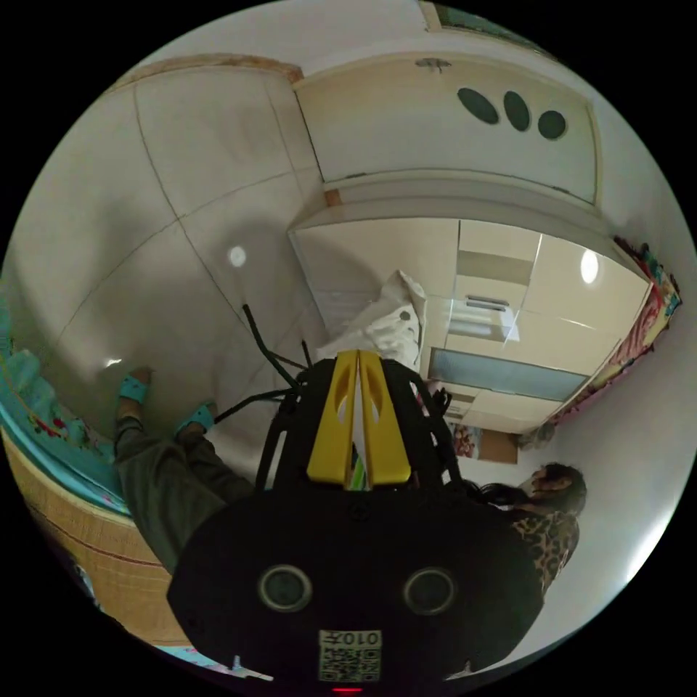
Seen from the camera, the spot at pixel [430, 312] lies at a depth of one thousand two hundred eighty-seven millimetres.
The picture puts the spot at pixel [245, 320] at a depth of one thousand forty-eight millimetres.
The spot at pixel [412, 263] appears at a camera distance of one thousand fifty millimetres.
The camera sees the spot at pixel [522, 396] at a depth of one thousand six hundred twelve millimetres.
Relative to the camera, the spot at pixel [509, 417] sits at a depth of two thousand twenty-two millimetres.
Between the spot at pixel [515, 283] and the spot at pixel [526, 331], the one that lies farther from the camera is the spot at pixel [526, 331].
